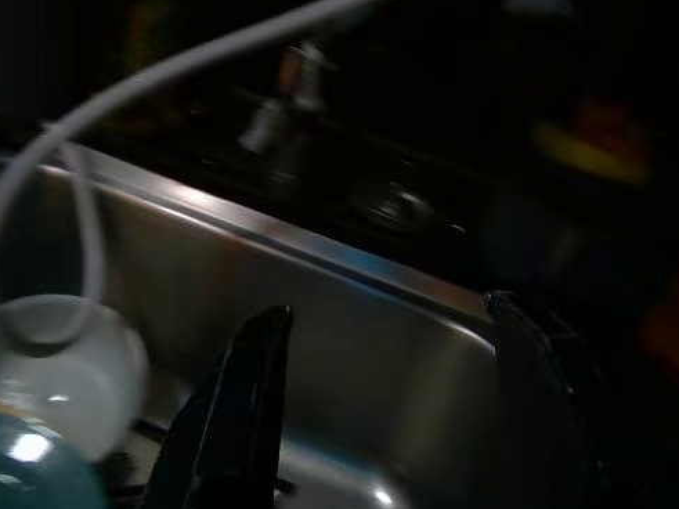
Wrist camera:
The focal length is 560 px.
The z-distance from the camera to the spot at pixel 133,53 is 480 mm.
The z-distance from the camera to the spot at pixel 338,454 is 500 mm.
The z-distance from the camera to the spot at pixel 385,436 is 484 mm.
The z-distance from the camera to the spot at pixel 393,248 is 476 mm.
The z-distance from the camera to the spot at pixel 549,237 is 445 mm.
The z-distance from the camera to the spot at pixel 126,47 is 479 mm.
